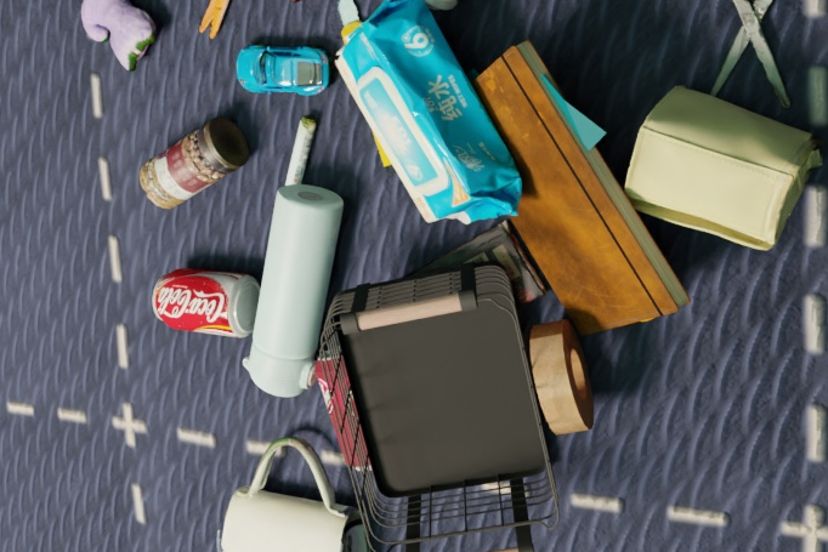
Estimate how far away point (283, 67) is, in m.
1.05
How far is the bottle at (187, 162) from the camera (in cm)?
112.5
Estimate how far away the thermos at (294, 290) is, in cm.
108.7
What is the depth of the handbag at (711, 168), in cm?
83.4
